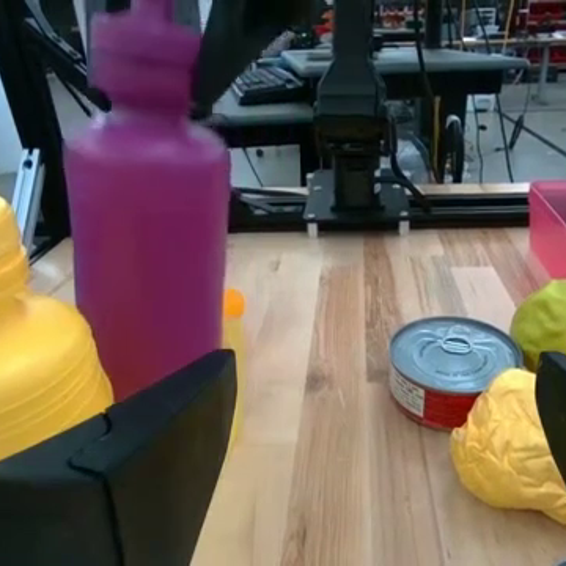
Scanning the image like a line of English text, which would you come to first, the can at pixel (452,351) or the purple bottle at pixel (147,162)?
the purple bottle

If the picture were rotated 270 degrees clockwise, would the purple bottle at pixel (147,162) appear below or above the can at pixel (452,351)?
below

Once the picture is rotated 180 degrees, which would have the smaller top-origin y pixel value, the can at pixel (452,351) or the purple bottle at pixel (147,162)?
the can

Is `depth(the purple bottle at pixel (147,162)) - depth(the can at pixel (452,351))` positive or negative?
negative

